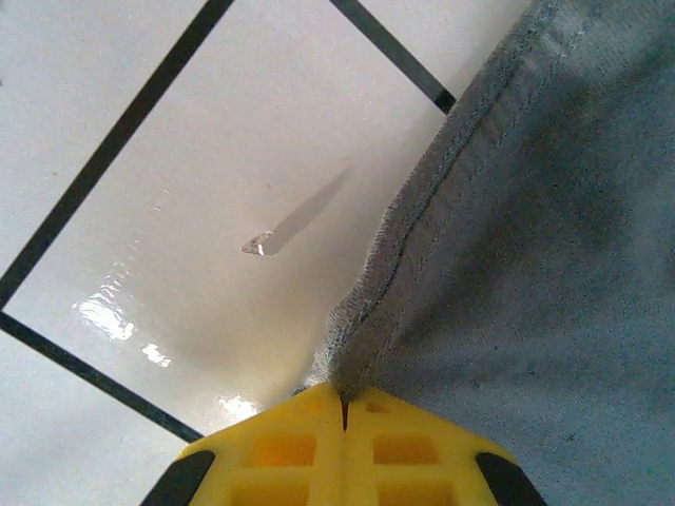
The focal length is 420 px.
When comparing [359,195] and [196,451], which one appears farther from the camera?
[359,195]

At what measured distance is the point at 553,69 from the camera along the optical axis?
88 millimetres

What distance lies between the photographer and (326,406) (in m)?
0.08

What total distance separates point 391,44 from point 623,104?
0.177 ft

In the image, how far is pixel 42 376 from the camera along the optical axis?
0.316 feet

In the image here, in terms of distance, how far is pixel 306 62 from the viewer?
0.09m

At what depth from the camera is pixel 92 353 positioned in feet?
0.32

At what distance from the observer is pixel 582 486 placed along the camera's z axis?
118mm

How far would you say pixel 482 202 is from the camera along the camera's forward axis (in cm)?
9.4

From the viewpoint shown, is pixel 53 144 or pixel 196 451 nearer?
pixel 196 451

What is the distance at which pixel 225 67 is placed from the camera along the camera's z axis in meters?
0.09

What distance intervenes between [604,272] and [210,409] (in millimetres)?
102

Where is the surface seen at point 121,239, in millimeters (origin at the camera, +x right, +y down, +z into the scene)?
(-47, -3, 91)

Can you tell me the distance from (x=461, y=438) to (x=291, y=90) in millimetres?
74

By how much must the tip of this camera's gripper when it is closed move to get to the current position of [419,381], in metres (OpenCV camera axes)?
(0.018, -0.005, 0.004)

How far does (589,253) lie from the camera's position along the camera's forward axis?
3.91 inches

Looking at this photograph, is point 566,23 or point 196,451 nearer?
point 196,451

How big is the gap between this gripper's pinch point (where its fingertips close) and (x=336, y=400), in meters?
0.01

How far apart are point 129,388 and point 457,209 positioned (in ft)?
0.29

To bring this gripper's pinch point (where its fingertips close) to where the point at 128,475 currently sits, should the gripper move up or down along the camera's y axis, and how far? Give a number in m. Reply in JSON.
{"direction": "down", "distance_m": 0.022}

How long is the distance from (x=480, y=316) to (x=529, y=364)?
2.0cm

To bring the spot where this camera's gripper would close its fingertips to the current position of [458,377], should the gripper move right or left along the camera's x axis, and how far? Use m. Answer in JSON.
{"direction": "right", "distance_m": 0.028}

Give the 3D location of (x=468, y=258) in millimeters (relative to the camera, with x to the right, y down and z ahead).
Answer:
(31, 1, 96)

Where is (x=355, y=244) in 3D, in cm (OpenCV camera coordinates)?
(0.5, -0.3, 9.7)
